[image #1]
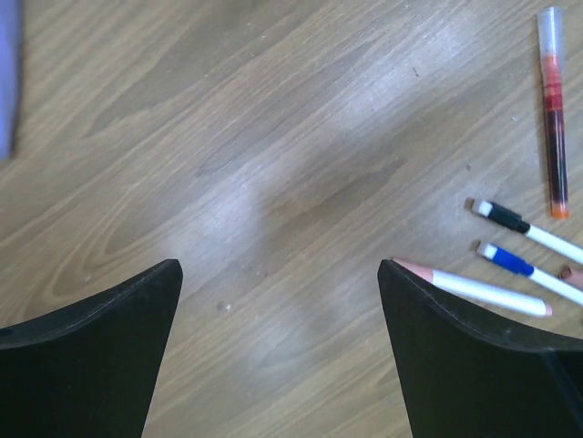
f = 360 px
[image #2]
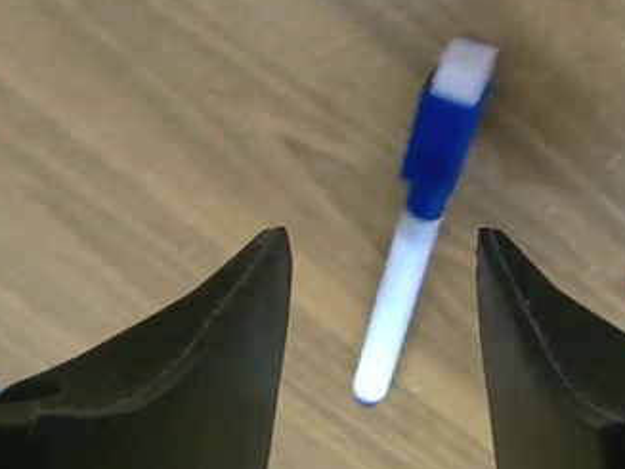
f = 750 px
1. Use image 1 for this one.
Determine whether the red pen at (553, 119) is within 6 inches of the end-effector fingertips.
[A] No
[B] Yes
[A]
